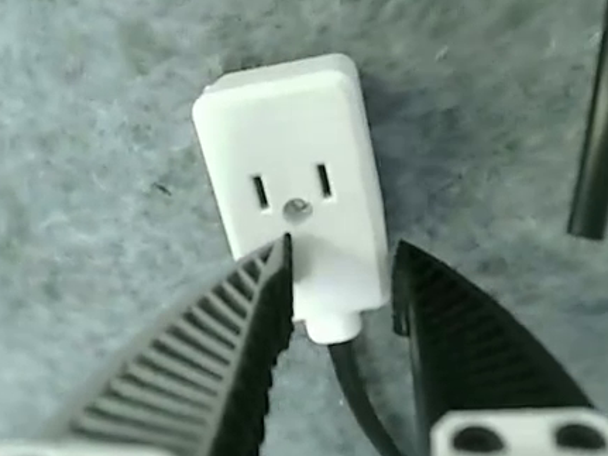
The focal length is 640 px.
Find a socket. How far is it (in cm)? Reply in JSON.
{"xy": [289, 180], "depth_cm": 11.0}
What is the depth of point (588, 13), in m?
0.112
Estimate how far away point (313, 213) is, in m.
0.111
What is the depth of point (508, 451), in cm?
7.2
